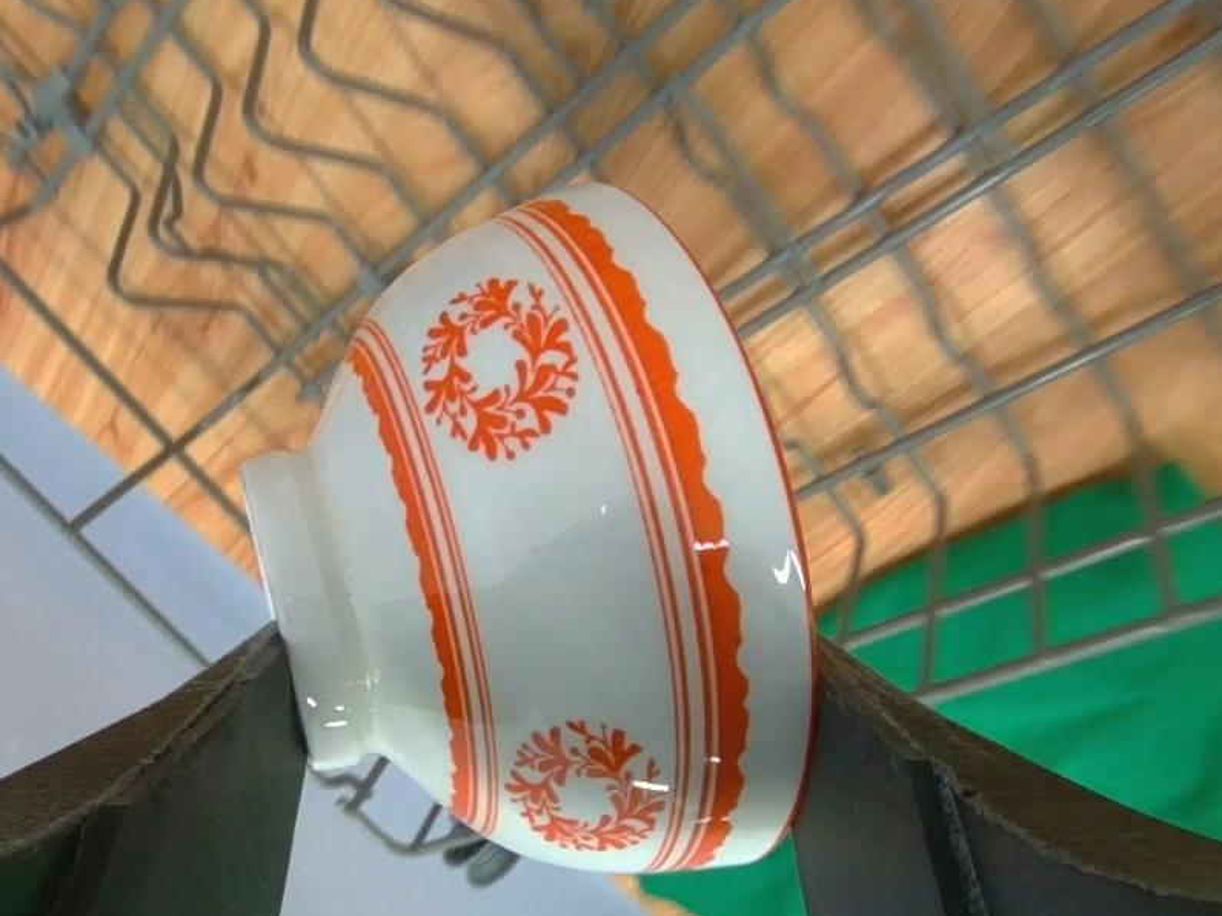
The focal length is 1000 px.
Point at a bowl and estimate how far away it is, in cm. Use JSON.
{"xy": [551, 543], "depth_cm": 12.1}
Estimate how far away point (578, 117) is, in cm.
29.6
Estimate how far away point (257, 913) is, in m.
0.12
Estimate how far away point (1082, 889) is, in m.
0.06
